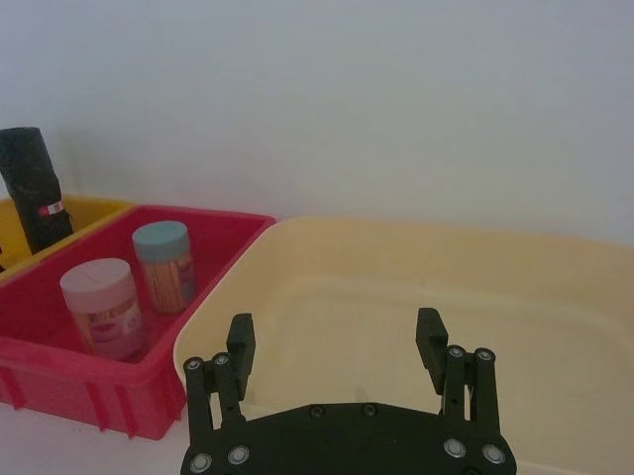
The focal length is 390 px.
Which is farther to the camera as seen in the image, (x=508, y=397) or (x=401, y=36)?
(x=401, y=36)

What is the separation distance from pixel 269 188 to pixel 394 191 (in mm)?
141

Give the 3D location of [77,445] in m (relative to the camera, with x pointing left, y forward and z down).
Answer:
(0.166, 0.265, 0.144)

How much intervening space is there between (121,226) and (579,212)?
0.46 meters

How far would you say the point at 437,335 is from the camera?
0.16 metres

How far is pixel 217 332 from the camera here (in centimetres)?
27.5

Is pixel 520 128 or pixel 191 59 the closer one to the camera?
pixel 520 128

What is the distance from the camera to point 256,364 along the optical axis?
323 mm

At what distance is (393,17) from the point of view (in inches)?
13.07

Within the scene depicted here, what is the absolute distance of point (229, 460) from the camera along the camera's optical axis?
99mm

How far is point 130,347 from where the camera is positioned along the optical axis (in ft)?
1.03

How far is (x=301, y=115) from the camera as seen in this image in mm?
396

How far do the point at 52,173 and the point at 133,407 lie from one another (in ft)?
1.02

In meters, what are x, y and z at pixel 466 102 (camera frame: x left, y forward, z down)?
(-0.132, 0.346, -0.121)

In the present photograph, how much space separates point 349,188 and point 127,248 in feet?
0.83

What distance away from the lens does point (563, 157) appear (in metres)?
0.34

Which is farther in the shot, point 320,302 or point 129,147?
point 129,147

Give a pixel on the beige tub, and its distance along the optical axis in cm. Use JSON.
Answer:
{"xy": [336, 330], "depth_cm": 36.0}
